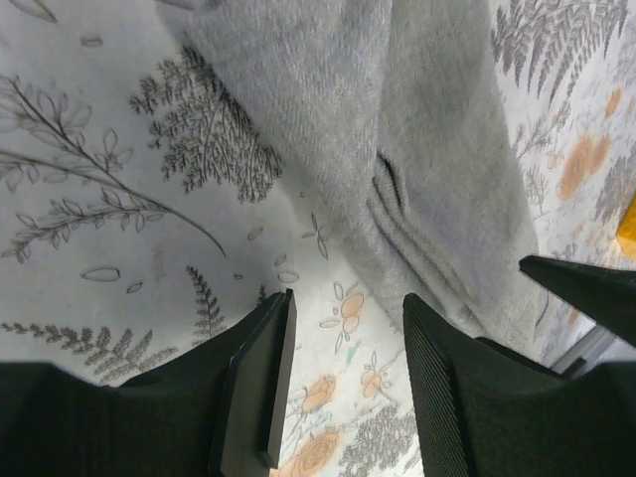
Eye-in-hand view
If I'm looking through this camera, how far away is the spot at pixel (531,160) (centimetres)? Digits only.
23.7
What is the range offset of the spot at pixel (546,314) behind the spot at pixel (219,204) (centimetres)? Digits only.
24.5
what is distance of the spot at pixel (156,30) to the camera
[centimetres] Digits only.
9.8
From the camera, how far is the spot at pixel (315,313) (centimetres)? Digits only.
16.8
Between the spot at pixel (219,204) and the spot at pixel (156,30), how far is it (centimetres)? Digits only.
4.5
